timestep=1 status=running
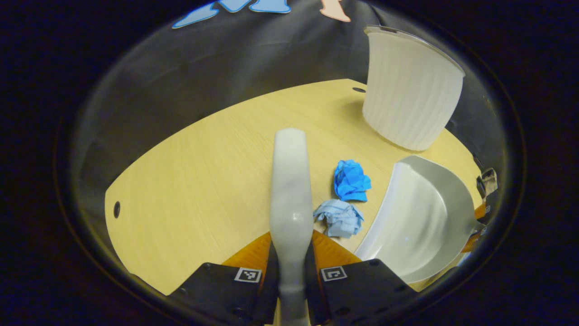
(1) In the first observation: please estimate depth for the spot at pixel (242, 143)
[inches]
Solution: I'd say 10.0 inches.
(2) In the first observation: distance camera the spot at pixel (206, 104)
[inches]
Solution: 13.4 inches, roughly.
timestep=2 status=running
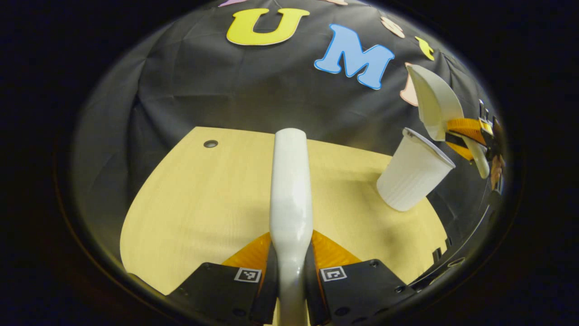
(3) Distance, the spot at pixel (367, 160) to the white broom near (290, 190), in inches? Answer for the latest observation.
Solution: Around 28.2 inches.
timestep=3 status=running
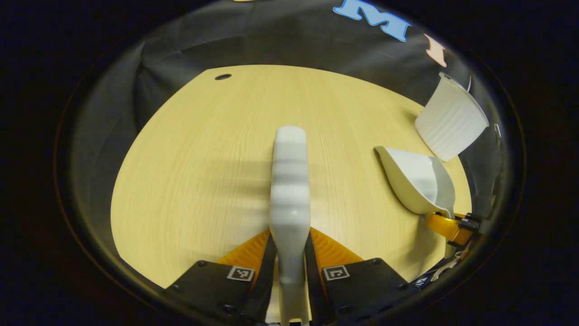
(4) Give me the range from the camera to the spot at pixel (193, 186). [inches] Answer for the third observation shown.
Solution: Maybe 6.8 inches.
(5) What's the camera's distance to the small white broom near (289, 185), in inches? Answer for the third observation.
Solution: Approximately 4.9 inches.
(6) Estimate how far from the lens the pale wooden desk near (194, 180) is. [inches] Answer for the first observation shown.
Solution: About 7.9 inches from the camera.
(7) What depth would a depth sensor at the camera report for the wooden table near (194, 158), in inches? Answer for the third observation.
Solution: The wooden table near (194, 158) sits about 7.8 inches away.
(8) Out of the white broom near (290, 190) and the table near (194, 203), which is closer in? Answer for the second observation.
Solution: That's the white broom.
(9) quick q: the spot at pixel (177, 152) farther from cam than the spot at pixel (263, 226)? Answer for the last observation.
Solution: Yes
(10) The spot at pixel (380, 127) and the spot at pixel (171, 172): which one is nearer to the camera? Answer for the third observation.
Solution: The closer one is the spot at pixel (171, 172).
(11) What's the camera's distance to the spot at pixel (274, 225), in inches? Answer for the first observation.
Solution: I'd estimate 4.2 inches.
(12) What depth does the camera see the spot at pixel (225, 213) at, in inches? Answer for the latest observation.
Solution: About 6.2 inches.
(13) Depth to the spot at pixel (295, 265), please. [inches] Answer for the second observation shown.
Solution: Looks like 3.5 inches.
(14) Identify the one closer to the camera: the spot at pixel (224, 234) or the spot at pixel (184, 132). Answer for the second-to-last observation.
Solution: The spot at pixel (224, 234) is closer.
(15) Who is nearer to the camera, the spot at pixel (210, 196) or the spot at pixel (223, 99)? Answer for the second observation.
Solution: Looks like the spot at pixel (210, 196).
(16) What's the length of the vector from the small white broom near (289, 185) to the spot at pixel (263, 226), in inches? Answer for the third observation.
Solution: Roughly 3.0 inches.
